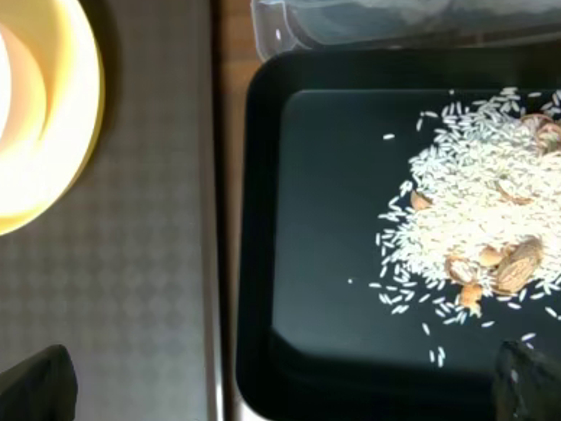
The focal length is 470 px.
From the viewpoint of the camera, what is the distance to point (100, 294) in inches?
11.66

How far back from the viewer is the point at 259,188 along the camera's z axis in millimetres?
259

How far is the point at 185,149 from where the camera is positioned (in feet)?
0.927

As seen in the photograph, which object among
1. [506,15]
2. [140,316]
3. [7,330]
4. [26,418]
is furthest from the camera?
[7,330]

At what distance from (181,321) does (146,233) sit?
5.8 centimetres

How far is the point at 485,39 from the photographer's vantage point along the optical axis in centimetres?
23.9

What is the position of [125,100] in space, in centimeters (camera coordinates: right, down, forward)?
(-9.7, -6.8, 29.1)

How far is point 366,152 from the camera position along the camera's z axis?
26.2 centimetres

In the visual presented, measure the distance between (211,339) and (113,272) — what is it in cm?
7.6

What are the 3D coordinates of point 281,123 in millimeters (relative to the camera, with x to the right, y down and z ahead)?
(0, -50, 270)

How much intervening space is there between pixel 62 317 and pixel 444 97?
0.269 m

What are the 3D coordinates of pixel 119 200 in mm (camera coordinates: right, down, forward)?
(-101, -6, 292)

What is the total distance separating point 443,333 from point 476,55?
0.144 m

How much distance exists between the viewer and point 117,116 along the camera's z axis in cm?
29.2

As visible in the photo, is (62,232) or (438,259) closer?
(438,259)

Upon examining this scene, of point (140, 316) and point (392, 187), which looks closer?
point (392, 187)

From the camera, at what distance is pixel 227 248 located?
28.0cm

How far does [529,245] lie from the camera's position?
0.243 m

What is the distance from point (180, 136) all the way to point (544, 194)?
0.204m

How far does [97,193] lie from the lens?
0.295 metres

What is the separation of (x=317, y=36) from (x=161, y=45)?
3.80 inches

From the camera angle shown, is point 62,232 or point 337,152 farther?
point 62,232

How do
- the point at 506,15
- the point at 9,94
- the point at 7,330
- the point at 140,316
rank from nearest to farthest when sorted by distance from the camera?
the point at 506,15, the point at 9,94, the point at 140,316, the point at 7,330
